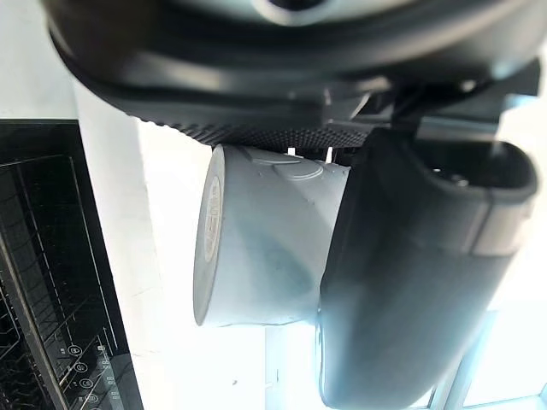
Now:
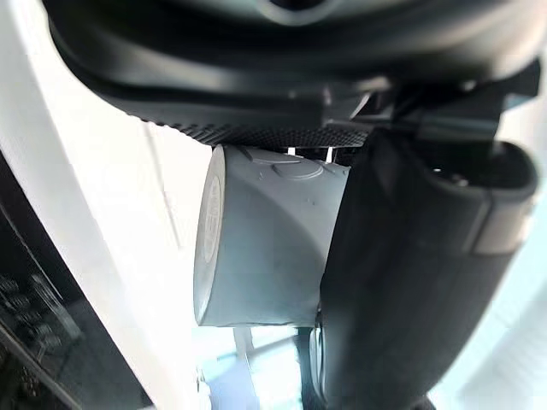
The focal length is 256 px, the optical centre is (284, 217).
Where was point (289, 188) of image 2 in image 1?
moved
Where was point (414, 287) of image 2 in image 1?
on the gripper
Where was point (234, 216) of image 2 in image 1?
moved
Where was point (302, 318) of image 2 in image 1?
moved
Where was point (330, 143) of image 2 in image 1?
on the gripper
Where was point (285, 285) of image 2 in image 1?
moved
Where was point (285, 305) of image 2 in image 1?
moved
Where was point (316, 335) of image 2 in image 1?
on the gripper
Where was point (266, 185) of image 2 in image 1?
moved
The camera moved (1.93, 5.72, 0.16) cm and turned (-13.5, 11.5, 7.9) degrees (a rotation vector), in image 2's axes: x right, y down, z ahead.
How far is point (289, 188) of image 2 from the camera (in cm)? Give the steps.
Match in image 1: it moved, so can't triangulate
Depth ~ 9.1 cm
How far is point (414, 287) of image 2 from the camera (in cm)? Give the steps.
Match in image 1: it moves with the camera, so can't triangulate
Depth ~ 5.1 cm
